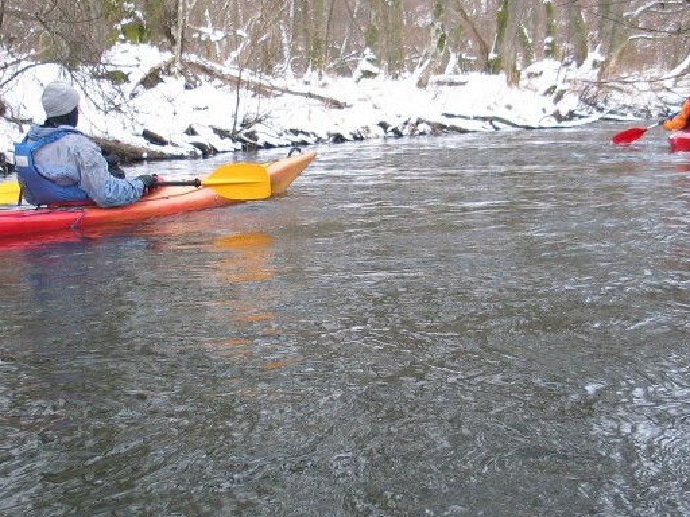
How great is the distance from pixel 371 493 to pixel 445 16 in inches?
897

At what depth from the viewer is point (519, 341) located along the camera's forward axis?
3.87 m

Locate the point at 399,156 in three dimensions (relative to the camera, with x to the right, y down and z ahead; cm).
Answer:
(82, -152, 1401)

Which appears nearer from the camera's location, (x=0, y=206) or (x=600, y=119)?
(x=0, y=206)

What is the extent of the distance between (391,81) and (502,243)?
690 inches

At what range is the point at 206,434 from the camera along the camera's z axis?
2.95 m

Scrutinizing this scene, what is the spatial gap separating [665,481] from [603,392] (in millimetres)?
696

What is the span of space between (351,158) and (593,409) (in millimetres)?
11186

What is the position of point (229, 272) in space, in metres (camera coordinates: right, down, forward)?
(-0.68, 0.09, 5.47)

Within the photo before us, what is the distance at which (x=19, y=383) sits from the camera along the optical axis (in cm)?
349

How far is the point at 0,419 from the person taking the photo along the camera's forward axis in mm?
3126

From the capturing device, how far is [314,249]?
6122 mm

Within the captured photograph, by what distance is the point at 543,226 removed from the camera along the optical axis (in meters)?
6.67

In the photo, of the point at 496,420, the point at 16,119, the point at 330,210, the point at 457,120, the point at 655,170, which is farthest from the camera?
the point at 457,120

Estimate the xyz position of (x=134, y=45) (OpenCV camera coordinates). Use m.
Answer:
(-3.69, -3.73, 16.30)

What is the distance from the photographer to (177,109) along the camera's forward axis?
15.9 meters

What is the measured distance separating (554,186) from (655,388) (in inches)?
239

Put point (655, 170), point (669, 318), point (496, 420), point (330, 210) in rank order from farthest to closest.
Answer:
point (655, 170) → point (330, 210) → point (669, 318) → point (496, 420)

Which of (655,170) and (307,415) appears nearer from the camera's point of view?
(307,415)

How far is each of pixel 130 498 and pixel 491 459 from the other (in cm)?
105

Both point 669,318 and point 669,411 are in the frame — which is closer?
point 669,411

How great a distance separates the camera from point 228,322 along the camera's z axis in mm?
4299

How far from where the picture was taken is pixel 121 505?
247cm
